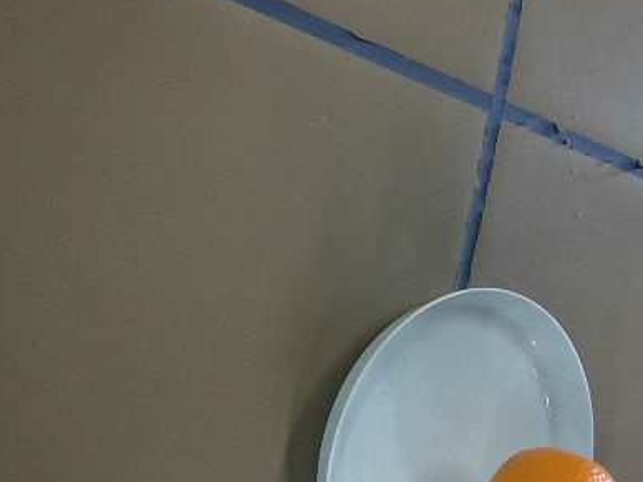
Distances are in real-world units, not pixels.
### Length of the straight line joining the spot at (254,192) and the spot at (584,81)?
Around 235 mm, point to point.

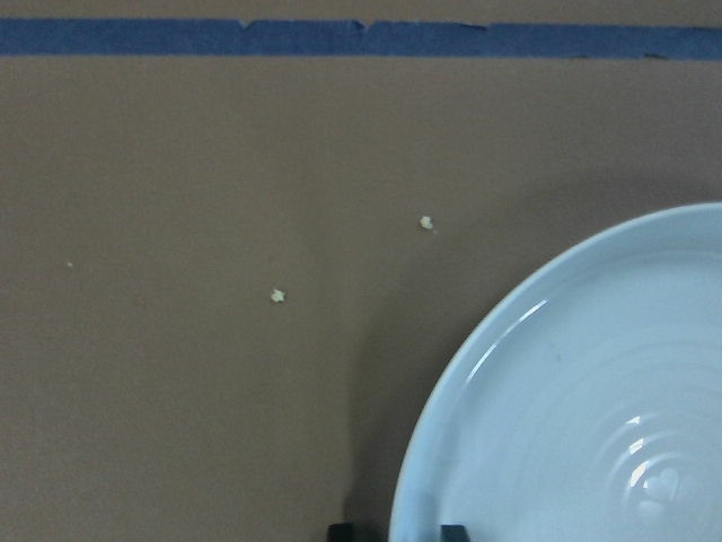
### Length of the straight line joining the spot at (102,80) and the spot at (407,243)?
Around 95 mm, point to point.

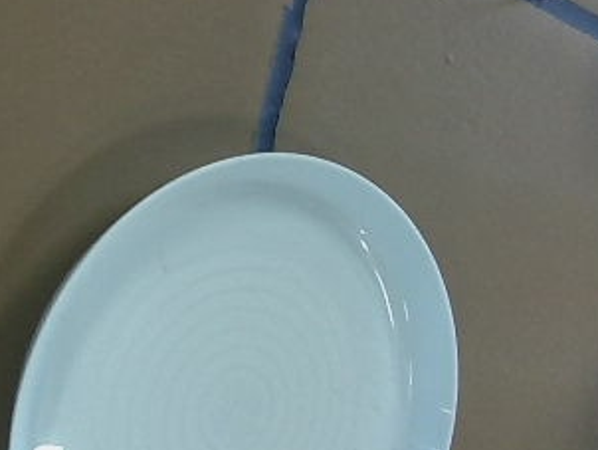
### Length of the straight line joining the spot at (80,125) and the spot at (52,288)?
Around 52 mm, point to point.

